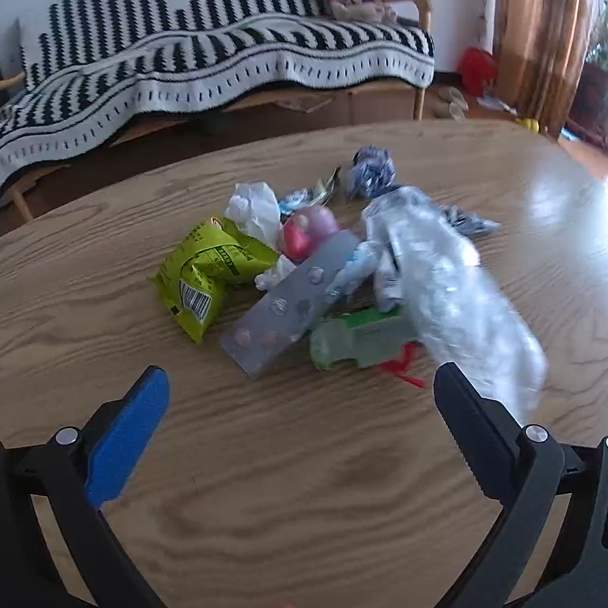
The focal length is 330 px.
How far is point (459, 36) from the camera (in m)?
1.576
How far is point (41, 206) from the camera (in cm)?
106.3
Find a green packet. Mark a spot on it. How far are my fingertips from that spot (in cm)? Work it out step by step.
Where the fingertips would meet: pixel (297, 360), depth ≈ 13.1 cm
Green packet: pixel (215, 258), depth ≈ 20.6 cm
Ahead = object depth − fingertip depth = 20.6 − 13.1 = 7.5 cm
Right of the fingertips ≈ -5.3 cm
Down from the fingertips ≈ -4.6 cm
Straight-line distance = √(ahead² + right² + down²) = √(7.5² + (-5.3)² + (-4.6)²) = 10.3 cm
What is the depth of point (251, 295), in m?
0.244
